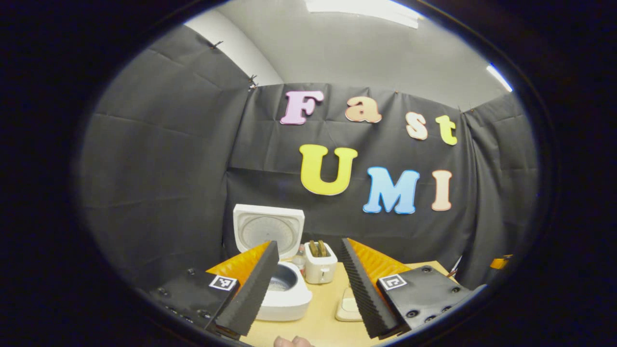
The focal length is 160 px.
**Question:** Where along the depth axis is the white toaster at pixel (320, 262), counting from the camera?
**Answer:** ~57.2 cm.

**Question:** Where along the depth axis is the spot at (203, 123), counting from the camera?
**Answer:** ~74.9 cm.

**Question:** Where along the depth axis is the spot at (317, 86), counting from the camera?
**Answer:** ~106.2 cm.

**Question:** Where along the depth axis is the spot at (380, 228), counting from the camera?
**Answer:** ~85.9 cm.

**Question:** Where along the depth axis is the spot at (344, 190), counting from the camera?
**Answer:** ~92.3 cm.

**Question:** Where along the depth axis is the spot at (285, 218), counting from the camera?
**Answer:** ~51.9 cm.

